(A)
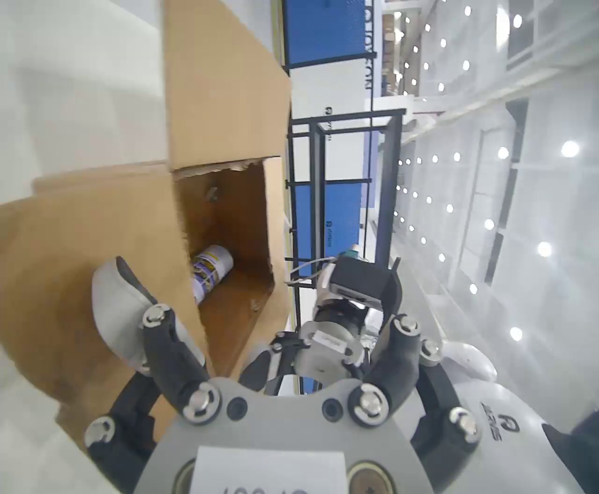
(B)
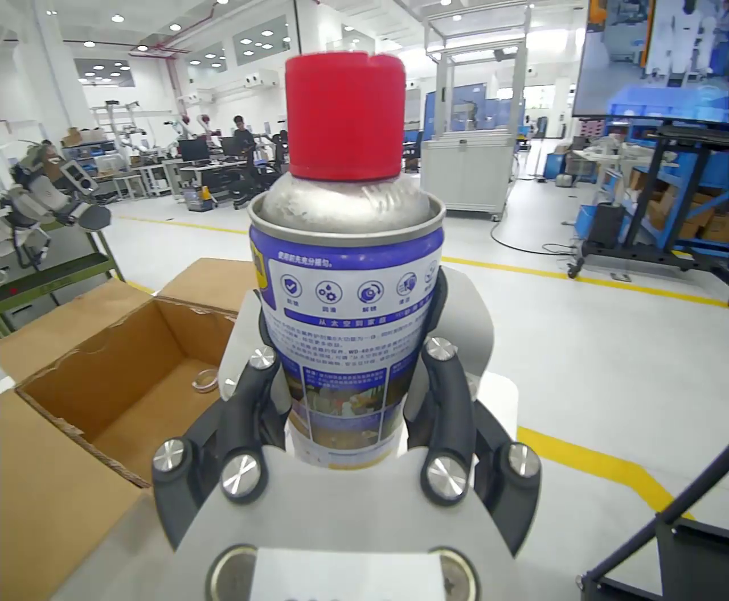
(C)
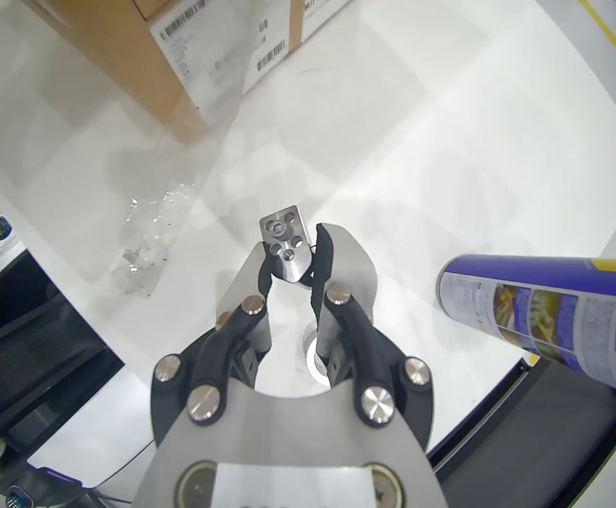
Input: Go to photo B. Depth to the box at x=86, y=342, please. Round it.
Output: 41 centimetres.
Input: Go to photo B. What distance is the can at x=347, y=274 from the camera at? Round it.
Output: 7 centimetres.
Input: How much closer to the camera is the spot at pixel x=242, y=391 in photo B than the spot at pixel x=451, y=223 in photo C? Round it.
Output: 13 centimetres.
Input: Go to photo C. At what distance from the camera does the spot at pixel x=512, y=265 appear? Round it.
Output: 15 centimetres.
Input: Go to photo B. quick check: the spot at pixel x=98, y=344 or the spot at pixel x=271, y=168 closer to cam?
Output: The spot at pixel x=98, y=344.
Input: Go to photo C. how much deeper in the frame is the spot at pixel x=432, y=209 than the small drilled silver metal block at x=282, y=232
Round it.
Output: 9 centimetres.
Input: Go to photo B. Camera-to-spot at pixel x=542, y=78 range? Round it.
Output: 458 centimetres.
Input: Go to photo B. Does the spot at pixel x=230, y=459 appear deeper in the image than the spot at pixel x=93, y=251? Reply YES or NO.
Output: NO.
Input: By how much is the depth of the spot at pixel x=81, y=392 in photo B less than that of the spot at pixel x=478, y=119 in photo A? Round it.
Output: 351 centimetres.
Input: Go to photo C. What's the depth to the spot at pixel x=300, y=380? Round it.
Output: 21 centimetres.
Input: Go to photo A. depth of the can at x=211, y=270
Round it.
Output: 37 centimetres.
